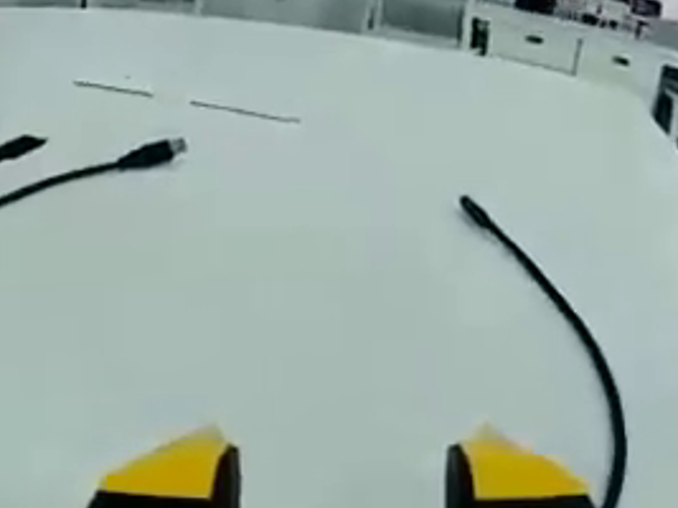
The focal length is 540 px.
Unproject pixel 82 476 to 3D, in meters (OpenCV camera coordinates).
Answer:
(-0.089, 0.081, 0.162)

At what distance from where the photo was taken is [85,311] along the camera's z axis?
0.778 feet

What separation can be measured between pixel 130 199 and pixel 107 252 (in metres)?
0.067

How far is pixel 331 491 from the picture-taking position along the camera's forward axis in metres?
0.175

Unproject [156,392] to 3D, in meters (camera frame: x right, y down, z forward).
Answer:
(-0.073, 0.057, 0.203)

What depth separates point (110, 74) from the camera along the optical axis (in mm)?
606

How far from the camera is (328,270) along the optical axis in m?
0.295

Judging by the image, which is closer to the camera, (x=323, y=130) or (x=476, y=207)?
(x=476, y=207)

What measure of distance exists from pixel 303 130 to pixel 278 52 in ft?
1.252

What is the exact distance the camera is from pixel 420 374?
0.231m

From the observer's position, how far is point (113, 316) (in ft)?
0.781

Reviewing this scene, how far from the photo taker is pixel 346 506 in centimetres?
17.0

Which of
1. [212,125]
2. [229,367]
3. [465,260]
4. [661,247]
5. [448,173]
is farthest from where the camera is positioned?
[212,125]

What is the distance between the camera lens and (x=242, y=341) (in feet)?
0.778

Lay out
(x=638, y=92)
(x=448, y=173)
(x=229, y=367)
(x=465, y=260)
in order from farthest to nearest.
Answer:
(x=638, y=92) → (x=448, y=173) → (x=465, y=260) → (x=229, y=367)

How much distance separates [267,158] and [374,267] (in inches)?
6.47

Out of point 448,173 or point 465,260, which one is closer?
point 465,260

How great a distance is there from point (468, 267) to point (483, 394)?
0.344ft

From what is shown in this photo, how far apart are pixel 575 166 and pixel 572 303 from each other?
0.250 meters

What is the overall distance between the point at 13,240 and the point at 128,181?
0.103m

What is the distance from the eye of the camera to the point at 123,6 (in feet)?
9.019

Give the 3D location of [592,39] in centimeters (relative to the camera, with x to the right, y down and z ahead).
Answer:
(112.0, -90.7, 201.1)

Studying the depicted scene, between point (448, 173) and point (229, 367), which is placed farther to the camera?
point (448, 173)
